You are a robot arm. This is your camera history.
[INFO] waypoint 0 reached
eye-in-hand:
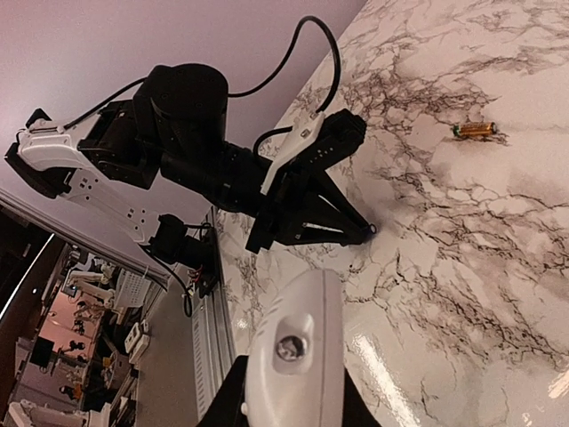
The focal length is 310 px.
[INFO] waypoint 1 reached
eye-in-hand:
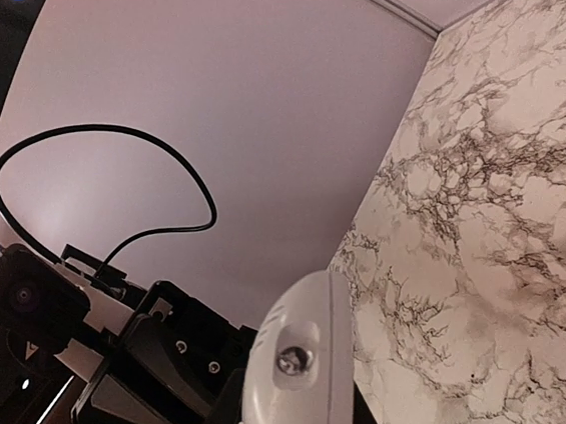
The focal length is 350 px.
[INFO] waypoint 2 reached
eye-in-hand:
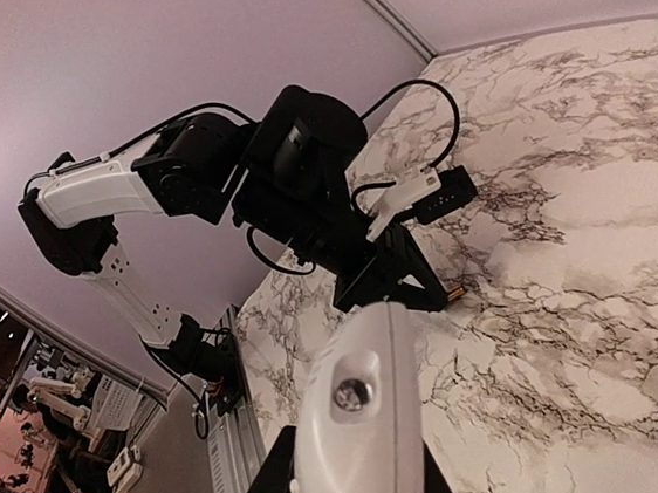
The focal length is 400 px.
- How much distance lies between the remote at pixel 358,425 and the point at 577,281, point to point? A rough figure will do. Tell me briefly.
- The distance is about 29 centimetres.
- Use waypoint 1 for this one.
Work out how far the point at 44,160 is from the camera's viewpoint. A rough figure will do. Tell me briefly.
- Its depth is about 71 centimetres.
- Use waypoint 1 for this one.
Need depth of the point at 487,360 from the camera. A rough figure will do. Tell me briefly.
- Around 22 centimetres.
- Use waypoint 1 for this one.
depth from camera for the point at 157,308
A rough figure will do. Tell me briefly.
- It's roughly 18 centimetres from the lens.
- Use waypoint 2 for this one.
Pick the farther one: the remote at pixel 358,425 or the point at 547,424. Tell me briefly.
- The farther one is the point at 547,424.
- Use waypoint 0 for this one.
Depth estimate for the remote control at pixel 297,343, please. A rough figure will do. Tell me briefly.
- Around 6 centimetres.
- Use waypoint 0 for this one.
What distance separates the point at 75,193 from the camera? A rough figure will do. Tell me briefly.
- Close to 42 centimetres.
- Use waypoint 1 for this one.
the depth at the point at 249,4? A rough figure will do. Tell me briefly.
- 68 centimetres from the camera.
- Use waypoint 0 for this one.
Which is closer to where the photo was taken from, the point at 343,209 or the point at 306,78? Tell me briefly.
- It's the point at 343,209.
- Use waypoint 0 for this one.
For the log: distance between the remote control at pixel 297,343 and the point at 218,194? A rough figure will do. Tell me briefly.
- Just about 22 centimetres.
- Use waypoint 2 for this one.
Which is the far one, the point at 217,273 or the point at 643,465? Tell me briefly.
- Probably the point at 217,273.
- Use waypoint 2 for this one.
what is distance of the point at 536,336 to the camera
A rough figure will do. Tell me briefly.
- 28 centimetres, roughly.
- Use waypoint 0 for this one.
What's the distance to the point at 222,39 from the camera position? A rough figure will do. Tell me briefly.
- It's about 65 centimetres away.
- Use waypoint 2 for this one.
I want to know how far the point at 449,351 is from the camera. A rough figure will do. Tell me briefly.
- It's roughly 34 centimetres from the lens.
